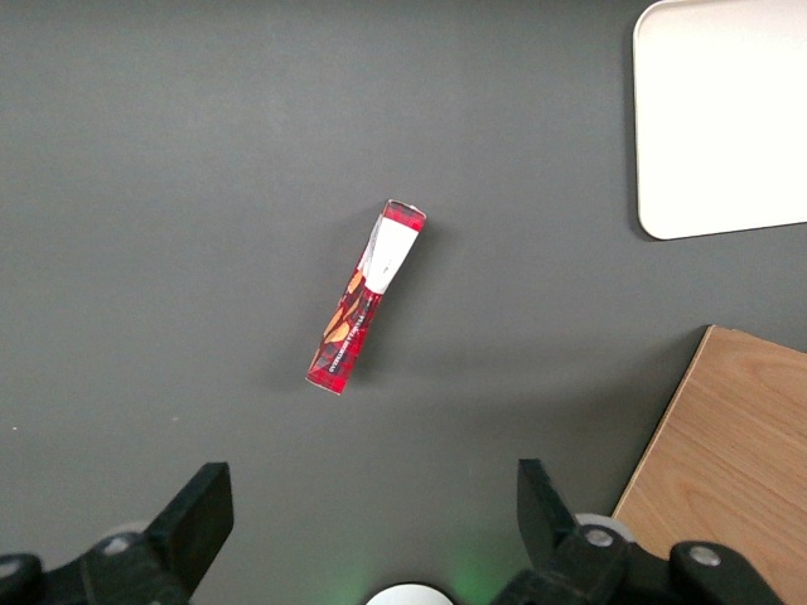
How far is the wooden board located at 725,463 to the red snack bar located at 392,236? My estimate is 16.3 inches.
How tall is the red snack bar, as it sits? It's 4.6 inches tall.
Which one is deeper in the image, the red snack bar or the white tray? The white tray is deeper.
